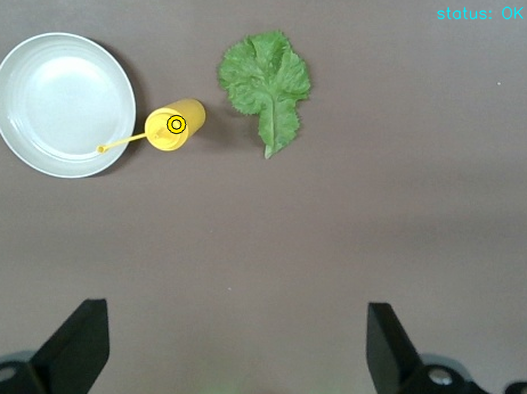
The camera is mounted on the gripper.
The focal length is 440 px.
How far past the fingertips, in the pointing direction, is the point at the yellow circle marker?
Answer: Ignoring sideways offset, the point at the yellow circle marker is ahead of the fingertips along the gripper's axis by 320 mm.
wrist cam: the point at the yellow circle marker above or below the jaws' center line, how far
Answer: In the wrist view, the vertical jog that puts the tool tip in line with the point at the yellow circle marker is 53 mm up.
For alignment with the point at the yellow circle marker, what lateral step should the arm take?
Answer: Compared with the fingertips, the point at the yellow circle marker sits off to the side by 88 mm left.
